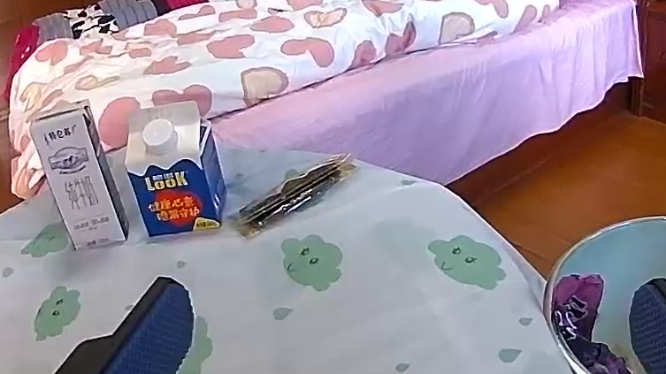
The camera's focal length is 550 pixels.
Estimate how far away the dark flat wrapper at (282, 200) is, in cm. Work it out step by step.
Actual size ≈ 12.0 cm
Edges: (238, 225), (351, 162)
Size in the image = √((351 - 238)² + (225 - 162)²) = 129 px
Depth = focal length · actual size / size in the image = 550 · 12.0 / 129 = 51.2 cm
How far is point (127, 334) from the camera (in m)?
0.085
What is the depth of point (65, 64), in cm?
118.0
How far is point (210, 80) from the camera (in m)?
1.070
